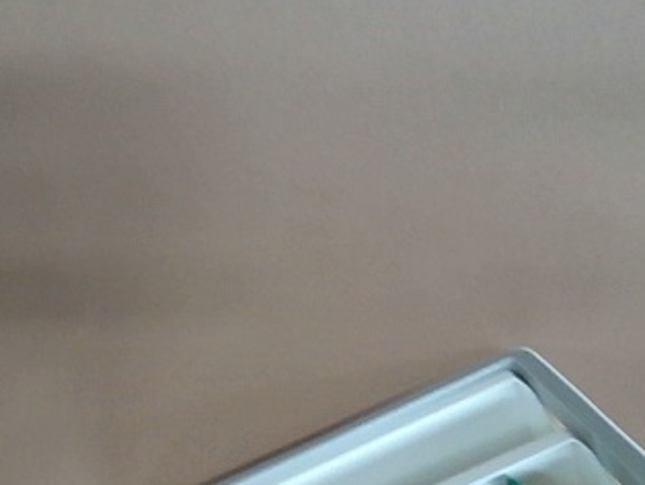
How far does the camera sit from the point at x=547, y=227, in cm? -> 48.2
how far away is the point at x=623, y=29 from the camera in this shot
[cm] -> 45.1
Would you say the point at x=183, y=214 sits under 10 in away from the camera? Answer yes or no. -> No.
